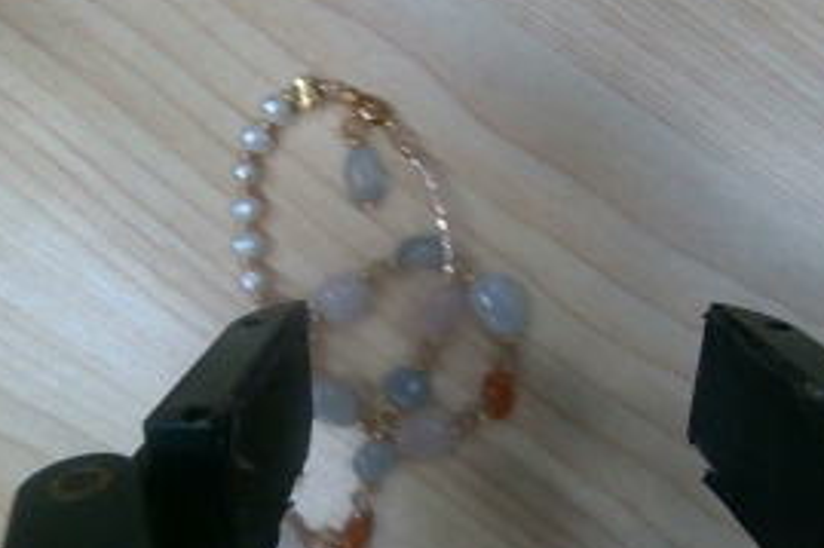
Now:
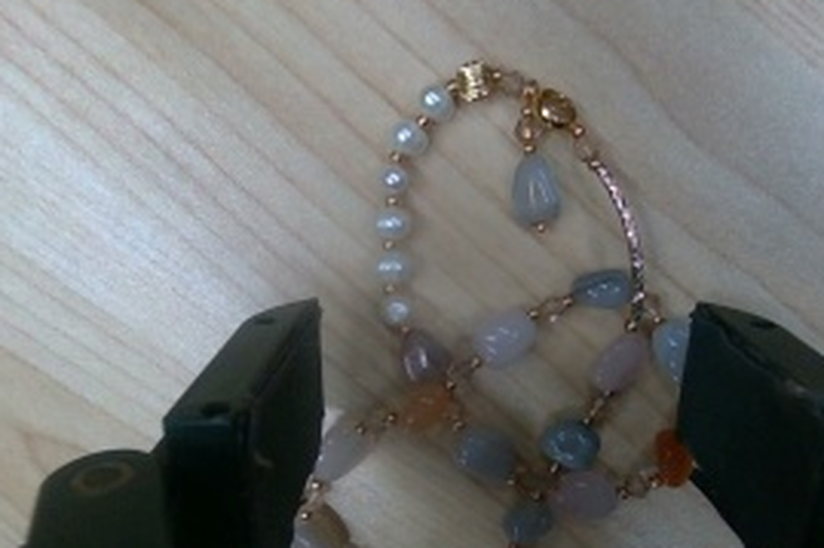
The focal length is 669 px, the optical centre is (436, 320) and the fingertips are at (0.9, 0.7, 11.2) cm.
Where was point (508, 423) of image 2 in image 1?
[350, 371]
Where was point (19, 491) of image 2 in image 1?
out of view
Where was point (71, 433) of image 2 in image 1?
out of view
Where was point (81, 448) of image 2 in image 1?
out of view
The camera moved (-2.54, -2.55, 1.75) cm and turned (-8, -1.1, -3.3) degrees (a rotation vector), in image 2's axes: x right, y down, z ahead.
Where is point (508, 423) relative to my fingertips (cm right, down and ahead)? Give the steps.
In image 1: (350, 371)
Lens distortion: small
With the camera's turn undone = (350, 371) rotated by (8, 1.1, 3.3) degrees = (363, 273)
Disparity in y = 273 − 423 = -150 px
Pixels from centre = 273 − 320 = -47 px
Depth = (focal length × move down − pixels from centre × move ahead) ÷ disparity = (669 × (-2.55) − (-47) × 1.75) ÷ (-150) = (-1705.95 − (-82.25)) ÷ (-150) = -1623.7 ÷ (-150) = 10.8 cm
Right of the camera = (x − centre x) × depth ÷ focal length = (508 − 436) × 10.8 ÷ 669 = 1.2 cm
Down from the camera = (y − centre y) × depth ÷ focal length = (423 − 320) × 10.8 ÷ 669 = 1.7 cm
Offset = (right, down, depth) − fingertips = (1.2, 1.7, 10.8) − (0.9, 0.7, 11.2) = (0.3, 1.0, -0.4) cm
Between the fingers? yes
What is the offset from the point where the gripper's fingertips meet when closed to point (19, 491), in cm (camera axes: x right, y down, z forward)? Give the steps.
In image 1: out of view, so can't triangulate
Depth by eye ≈ 12.0 cm
Right of the camera = (x − centre x) × depth ÷ focal length = (19 − 436) × 12.0 ÷ 669 = -7.5 cm
Down from the camera = (y − centre y) × depth ÷ focal length = (491 − 320) × 12.0 ÷ 669 = 3.1 cm
Offset = (right, down, depth) − fingertips = (-7.5, 3.1, 12.0) − (0.9, 0.7, 11.2) = (-8.4, 2.4, 0.8) cm
Between the fingers? no
